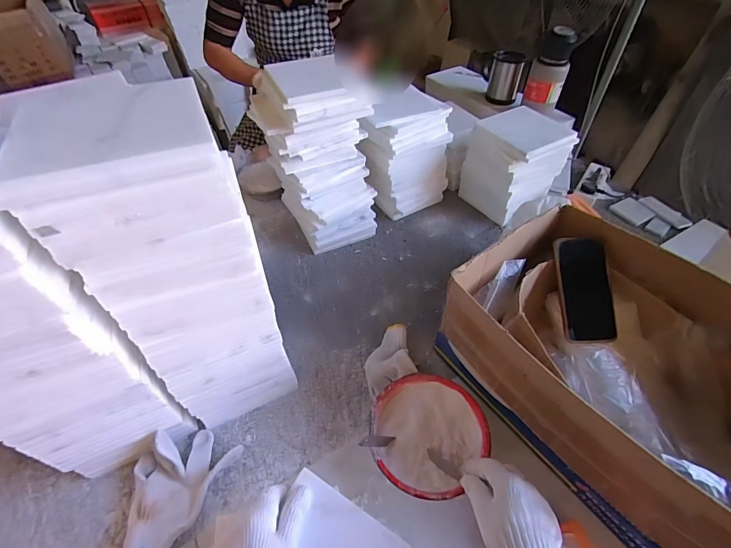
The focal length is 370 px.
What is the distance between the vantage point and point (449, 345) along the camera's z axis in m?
0.614

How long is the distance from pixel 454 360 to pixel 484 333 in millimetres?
139

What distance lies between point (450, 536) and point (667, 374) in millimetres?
405

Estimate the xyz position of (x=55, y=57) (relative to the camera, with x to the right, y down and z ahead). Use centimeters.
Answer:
(-123.9, -86.6, 149.4)

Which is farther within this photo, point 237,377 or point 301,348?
point 301,348

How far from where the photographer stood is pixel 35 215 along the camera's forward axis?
0.272 metres

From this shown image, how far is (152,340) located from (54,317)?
100mm

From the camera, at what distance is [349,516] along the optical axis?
0.434 meters

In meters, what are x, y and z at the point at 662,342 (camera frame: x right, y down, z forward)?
(0.454, 0.105, 0.572)

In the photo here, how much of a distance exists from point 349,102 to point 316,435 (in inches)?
21.68

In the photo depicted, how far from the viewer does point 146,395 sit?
18.36 inches

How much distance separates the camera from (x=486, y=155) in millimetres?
827

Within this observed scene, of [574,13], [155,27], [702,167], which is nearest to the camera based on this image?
[702,167]

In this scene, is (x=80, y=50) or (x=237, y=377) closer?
(x=237, y=377)

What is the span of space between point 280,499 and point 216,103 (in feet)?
5.951

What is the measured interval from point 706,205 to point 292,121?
0.977 metres

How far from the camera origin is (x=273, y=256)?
0.828 metres

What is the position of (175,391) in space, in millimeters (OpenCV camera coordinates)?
(-250, 155, 493)

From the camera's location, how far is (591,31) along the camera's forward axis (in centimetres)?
159.8

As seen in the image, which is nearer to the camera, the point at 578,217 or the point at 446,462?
the point at 446,462

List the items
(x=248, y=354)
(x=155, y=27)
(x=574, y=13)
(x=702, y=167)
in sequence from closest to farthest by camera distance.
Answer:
(x=248, y=354) → (x=702, y=167) → (x=574, y=13) → (x=155, y=27)

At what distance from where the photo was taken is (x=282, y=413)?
1.990ft

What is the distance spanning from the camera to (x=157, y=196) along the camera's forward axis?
306 millimetres
